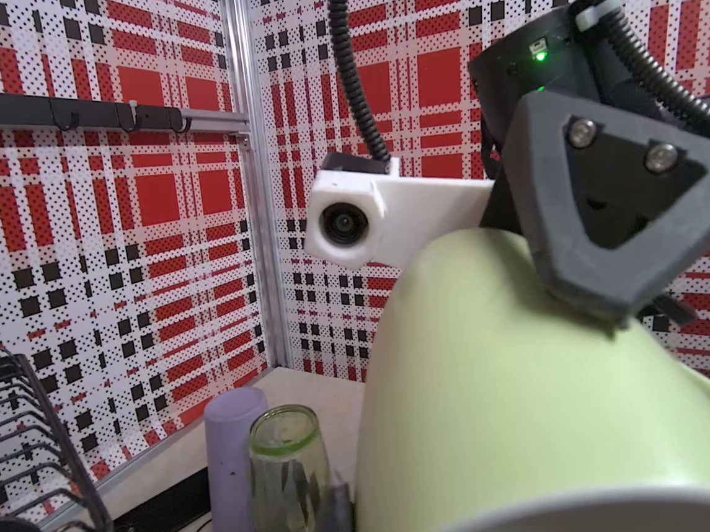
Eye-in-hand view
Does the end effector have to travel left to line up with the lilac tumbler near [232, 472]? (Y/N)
Y
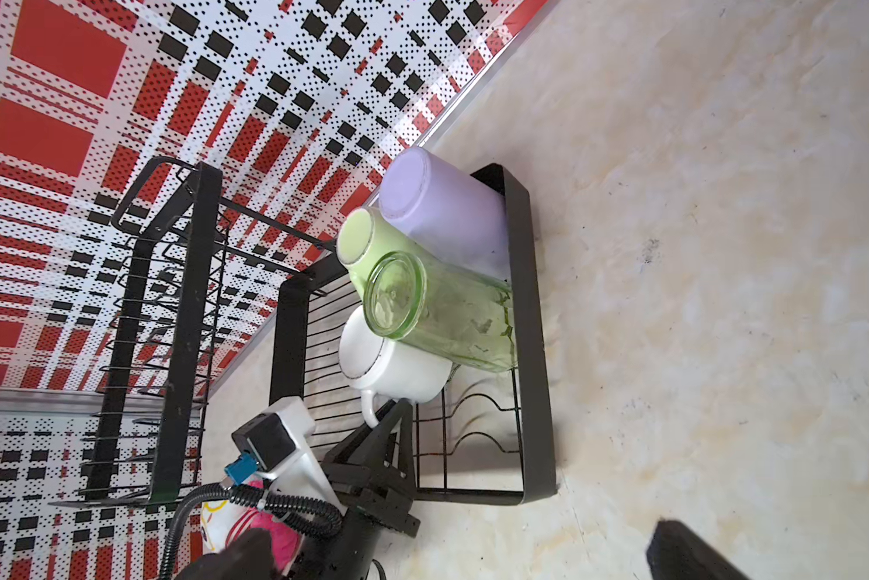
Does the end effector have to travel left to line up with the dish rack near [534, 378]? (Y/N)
N
